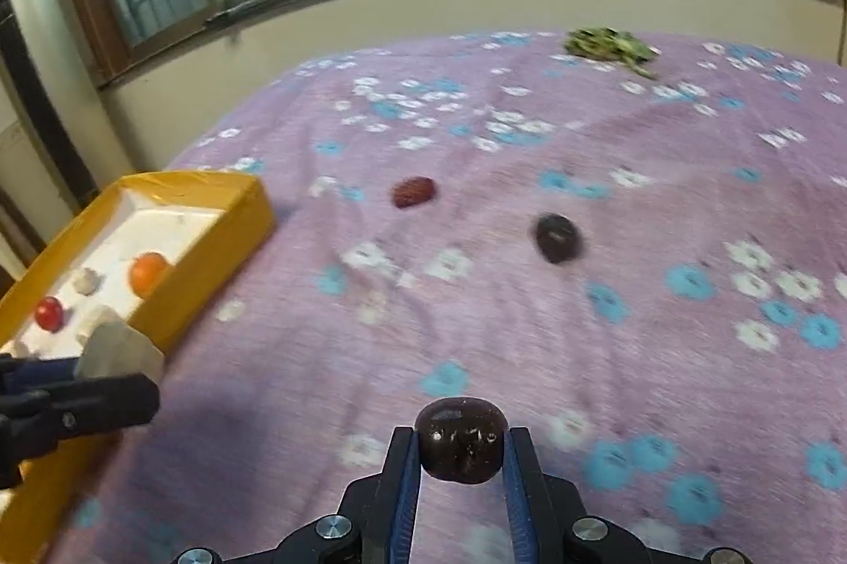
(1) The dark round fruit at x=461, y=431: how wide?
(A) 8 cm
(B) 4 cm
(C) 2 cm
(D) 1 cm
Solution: C
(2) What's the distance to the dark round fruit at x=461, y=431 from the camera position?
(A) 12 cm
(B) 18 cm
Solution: A
